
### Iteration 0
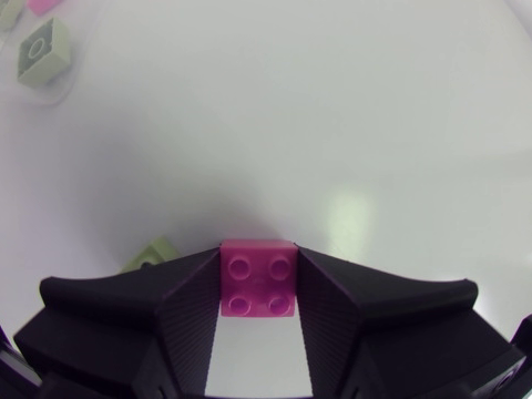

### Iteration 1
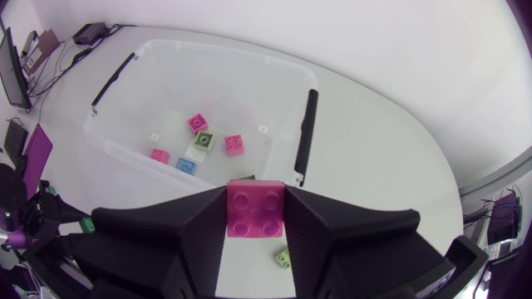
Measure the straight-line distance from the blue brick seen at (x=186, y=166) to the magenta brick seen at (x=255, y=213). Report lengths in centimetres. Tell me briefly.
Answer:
Best guess: 25.8 centimeters.
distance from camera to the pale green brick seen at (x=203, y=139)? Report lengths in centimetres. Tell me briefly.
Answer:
About 34.9 centimeters.
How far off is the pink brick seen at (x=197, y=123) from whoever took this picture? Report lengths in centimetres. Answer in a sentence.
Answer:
The camera is 36.7 centimeters from the pink brick seen at (x=197, y=123).
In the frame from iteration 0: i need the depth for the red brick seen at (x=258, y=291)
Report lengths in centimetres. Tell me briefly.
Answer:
9.7 centimeters, roughly.
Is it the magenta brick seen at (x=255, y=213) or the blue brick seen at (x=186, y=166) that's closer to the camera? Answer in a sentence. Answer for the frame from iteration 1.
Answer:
The magenta brick sits closer.
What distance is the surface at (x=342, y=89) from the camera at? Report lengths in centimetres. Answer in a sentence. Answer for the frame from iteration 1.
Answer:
It's roughly 47.2 centimeters from the lens.
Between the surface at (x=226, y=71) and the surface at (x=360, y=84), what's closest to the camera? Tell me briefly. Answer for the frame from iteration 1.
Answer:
The surface at (x=226, y=71), it seems.
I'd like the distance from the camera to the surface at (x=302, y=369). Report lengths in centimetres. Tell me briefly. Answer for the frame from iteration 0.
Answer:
Roughly 12.4 centimeters.
